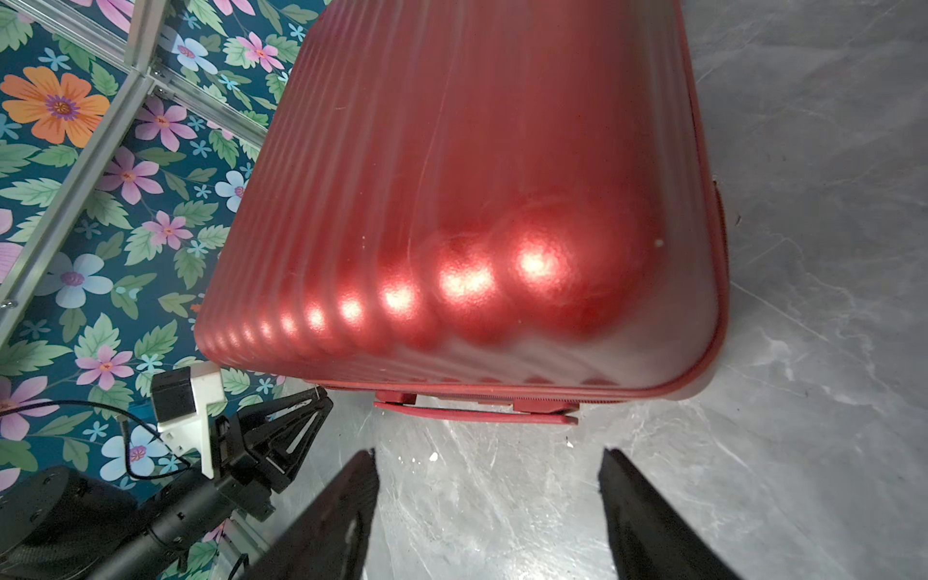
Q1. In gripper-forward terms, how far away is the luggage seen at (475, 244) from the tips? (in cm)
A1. About 2.0cm along the axis.

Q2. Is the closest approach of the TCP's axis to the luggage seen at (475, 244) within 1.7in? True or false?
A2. False.

